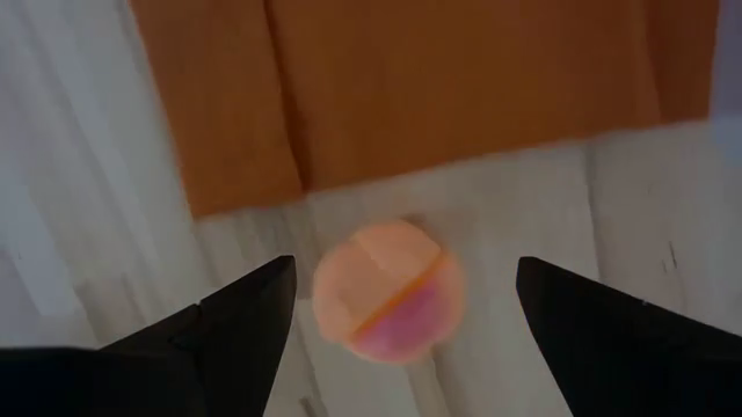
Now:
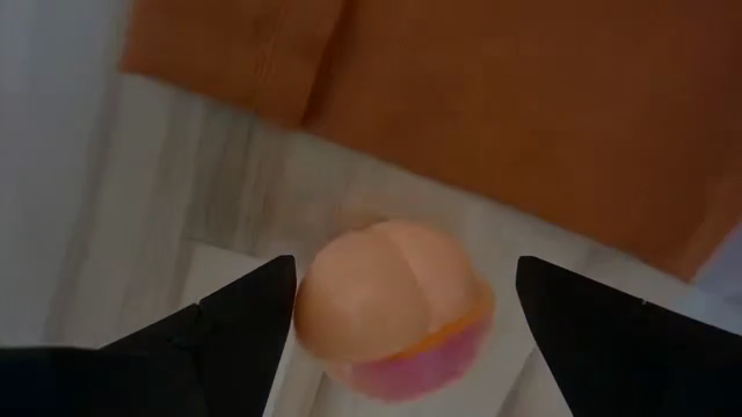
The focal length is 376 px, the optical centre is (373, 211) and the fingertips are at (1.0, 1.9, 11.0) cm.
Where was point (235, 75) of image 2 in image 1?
[252, 185]
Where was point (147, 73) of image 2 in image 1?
[210, 213]
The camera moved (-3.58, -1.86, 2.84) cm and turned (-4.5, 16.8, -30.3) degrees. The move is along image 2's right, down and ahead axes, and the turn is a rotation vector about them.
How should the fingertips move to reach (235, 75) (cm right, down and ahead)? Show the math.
Match in image 1: (252, 185)
Lens distortion: small
Corrected for the turn = (252, 185) rotated by (4.5, -16.8, 30.3) degrees = (161, 52)
Parallax in x = 161 - 235 = -74 px
Pixels from centre = 161 - 373 = -212 px
Depth = (focal length * move right - pixels from centre * move ahead) / parallax = (376 * (-3.58) - (-212) * 2.84) / (-74) = (-1346.08 - (-602.08)) / (-74) = -744 / (-74) = 10.1 cm
Right of the camera = (x - centre x) * depth / focal length = (235 - 373) * 10.1 / 376 = -3.7 cm
Down from the camera = (y - centre y) * depth / focal length = (75 - 211) * 10.1 / 376 = -3.7 cm
Offset = (right, down, depth) - fingertips = (-3.7, -3.7, 10.1) - (1.0, 1.9, 11.0) = (-4.7, -5.6, -0.9) cm
Between the fingers? no
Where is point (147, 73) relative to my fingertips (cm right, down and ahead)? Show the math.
Match in image 1: (210, 213)
Lens distortion: small
Corrected for the turn = (210, 213) rotated by (4.5, -16.8, 30.3) degrees = (94, 50)
Parallax in x = 94 - 147 = -53 px
Pixels from centre = 94 - 373 = -279 px
Depth = (focal length * move right - pixels from centre * move ahead) / parallax = (376 * (-3.58) - (-279) * 2.84) / (-53) = (-1346.08 - (-792.36)) / (-53) = -553.72 / (-53) = 10.4 cm
Right of the camera = (x - centre x) * depth / focal length = (147 - 373) * 10.4 / 376 = -6.3 cm
Down from the camera = (y - centre y) * depth / focal length = (73 - 211) * 10.4 / 376 = -3.8 cm
Offset = (right, down, depth) - fingertips = (-6.3, -3.8, 10.4) - (1.0, 1.9, 11.0) = (-7.3, -5.7, -0.6) cm
Between the fingers? no
